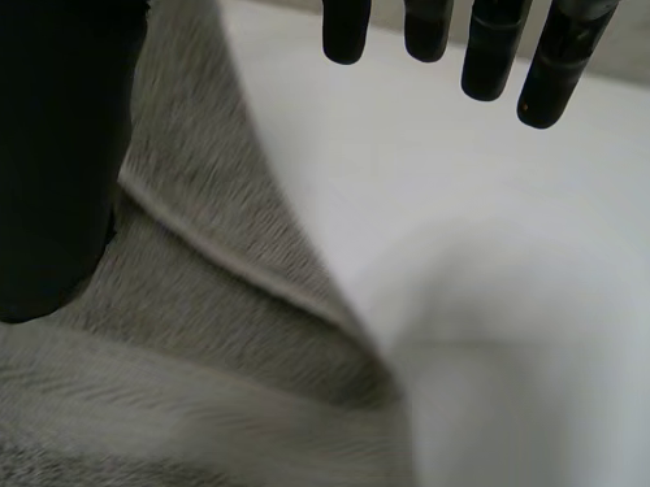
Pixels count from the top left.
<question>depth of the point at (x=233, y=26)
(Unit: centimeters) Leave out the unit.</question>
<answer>69.6</answer>
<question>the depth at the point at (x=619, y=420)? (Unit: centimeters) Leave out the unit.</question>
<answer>20.0</answer>
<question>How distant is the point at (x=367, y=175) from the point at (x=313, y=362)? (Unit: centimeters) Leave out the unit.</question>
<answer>17.4</answer>
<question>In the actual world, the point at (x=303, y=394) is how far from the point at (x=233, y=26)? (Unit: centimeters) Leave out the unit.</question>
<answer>61.9</answer>
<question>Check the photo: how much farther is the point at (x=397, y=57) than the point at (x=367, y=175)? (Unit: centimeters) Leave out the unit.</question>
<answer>25.1</answer>
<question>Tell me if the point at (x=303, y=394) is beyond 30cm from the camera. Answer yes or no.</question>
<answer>no</answer>
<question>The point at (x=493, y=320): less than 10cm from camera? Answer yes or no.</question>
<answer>no</answer>
